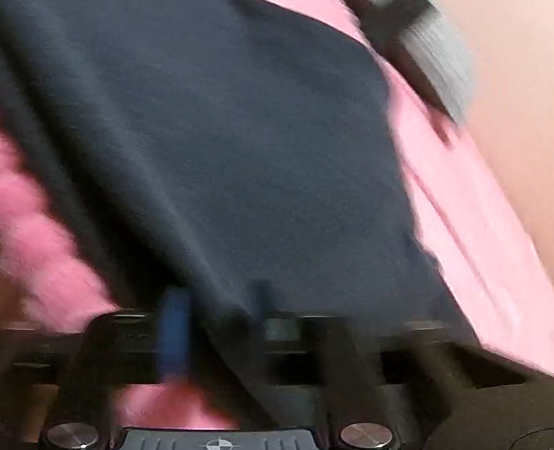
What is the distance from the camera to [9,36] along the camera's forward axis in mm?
170

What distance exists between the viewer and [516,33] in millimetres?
1289

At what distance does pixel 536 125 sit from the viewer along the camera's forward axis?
1.36 m

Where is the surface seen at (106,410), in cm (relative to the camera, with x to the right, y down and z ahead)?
(-2.3, 2.7, 6.5)

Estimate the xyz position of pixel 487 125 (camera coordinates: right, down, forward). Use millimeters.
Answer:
(653, -288, 1419)

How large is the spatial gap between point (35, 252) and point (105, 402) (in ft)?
0.39

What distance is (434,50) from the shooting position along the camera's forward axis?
816 millimetres

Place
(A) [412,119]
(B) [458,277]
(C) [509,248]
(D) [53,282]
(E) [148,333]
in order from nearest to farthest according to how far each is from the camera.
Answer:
(E) [148,333] < (D) [53,282] < (B) [458,277] < (A) [412,119] < (C) [509,248]

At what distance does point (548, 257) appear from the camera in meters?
1.47

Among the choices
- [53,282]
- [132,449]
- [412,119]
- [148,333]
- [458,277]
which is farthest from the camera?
[412,119]

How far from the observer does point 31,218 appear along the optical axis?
16.9 cm

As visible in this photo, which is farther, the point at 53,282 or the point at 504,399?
the point at 53,282

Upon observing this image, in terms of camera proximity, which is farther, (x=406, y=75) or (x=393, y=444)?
(x=406, y=75)

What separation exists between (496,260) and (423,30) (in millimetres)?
425

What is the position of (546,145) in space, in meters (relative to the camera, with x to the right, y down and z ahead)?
(0.841, -0.218, 1.369)

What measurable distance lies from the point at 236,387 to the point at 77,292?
0.219 feet

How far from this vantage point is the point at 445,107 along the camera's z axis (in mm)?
825

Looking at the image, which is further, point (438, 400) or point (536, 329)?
point (536, 329)

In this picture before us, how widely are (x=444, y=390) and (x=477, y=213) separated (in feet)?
2.86

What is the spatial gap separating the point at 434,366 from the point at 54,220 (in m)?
0.15

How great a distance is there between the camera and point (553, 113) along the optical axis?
1327mm

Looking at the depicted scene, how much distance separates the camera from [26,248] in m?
0.17

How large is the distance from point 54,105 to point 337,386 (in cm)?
15.3
